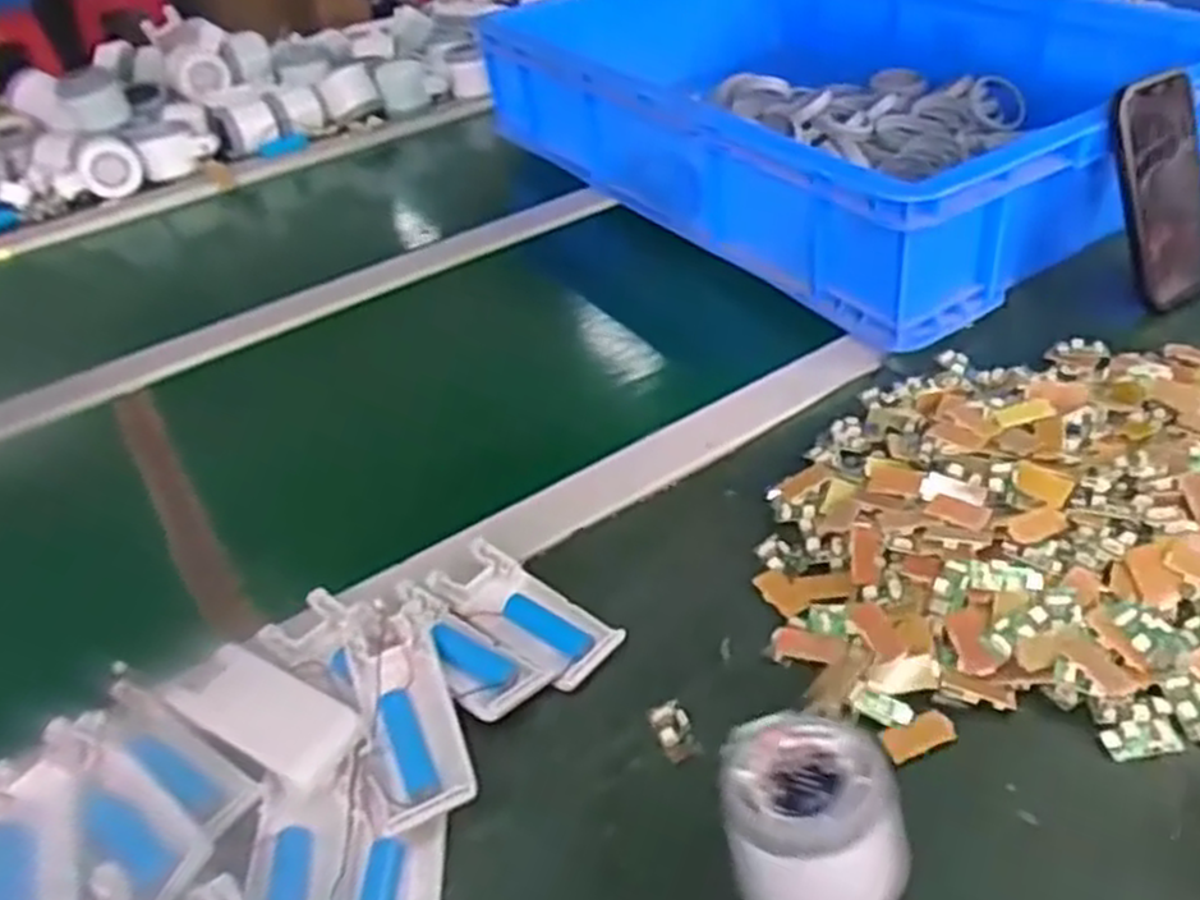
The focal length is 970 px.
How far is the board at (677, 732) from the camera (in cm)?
43.6
